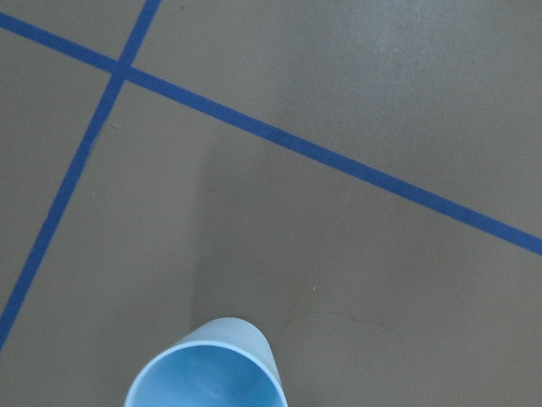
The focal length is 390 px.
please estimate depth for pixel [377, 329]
25.1 cm.
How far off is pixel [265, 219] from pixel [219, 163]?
4.7 cm.
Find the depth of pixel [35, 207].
25.6 cm.
